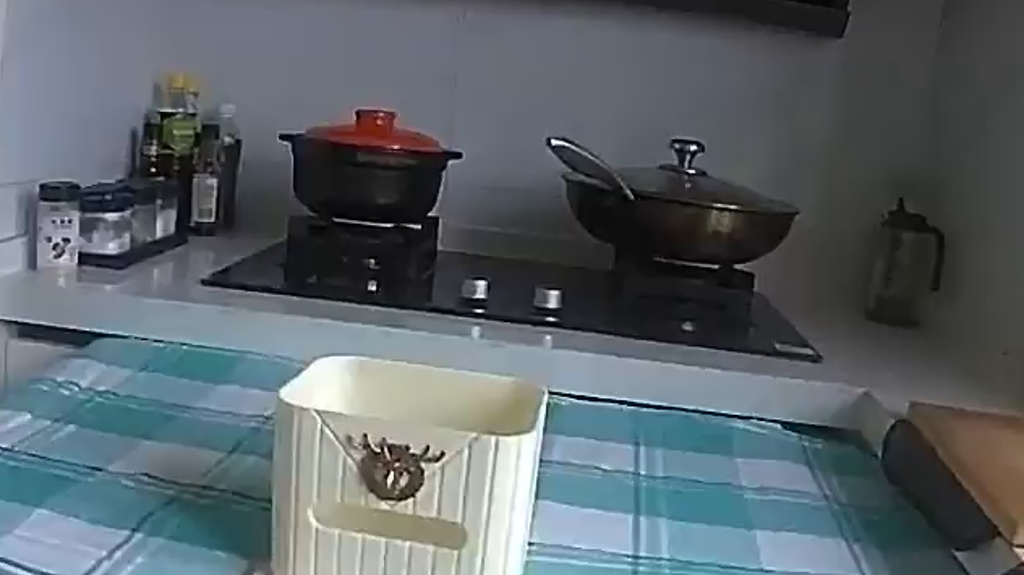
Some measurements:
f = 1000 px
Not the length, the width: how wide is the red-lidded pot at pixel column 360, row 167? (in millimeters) roughly 208 mm
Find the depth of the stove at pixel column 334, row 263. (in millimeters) roughly 1317 mm
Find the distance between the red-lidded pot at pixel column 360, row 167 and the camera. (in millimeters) roughly 1275 mm
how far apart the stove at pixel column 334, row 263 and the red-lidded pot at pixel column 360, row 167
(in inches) roughly 5.3 in
